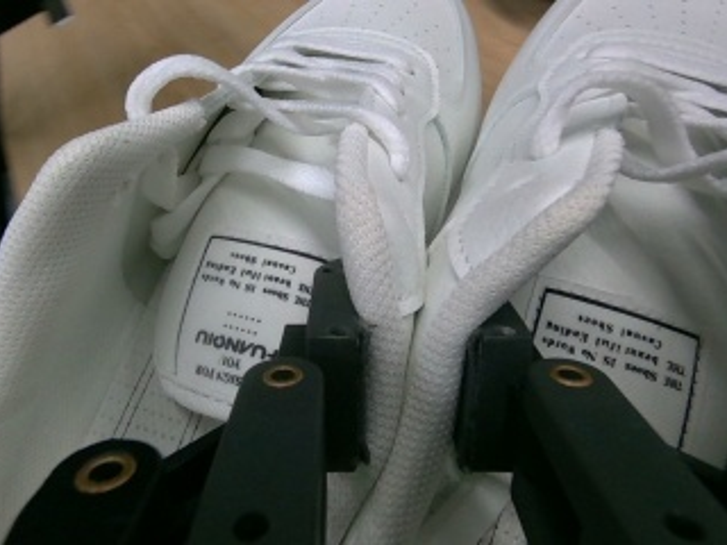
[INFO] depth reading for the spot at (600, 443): 5.9 centimetres
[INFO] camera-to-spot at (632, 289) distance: 11.8 centimetres
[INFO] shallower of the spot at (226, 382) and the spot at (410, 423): The spot at (410, 423)
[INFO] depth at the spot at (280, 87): 13.6 centimetres
